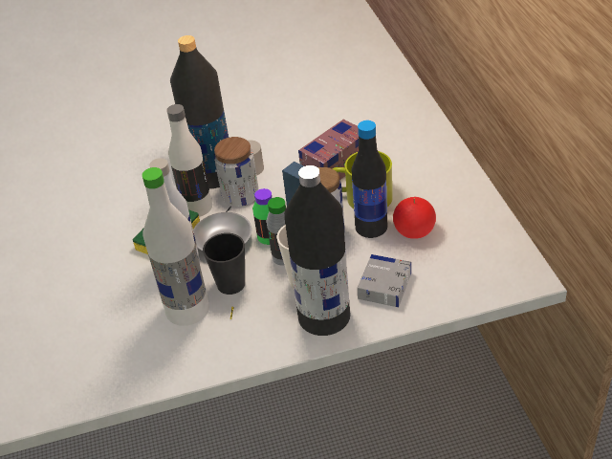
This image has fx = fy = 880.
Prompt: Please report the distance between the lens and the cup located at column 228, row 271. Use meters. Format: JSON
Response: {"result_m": 1.5}

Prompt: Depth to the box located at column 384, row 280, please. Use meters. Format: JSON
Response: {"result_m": 1.5}

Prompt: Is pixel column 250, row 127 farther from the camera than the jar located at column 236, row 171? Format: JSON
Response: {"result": true}

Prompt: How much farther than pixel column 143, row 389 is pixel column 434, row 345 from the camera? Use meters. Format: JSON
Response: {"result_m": 0.9}

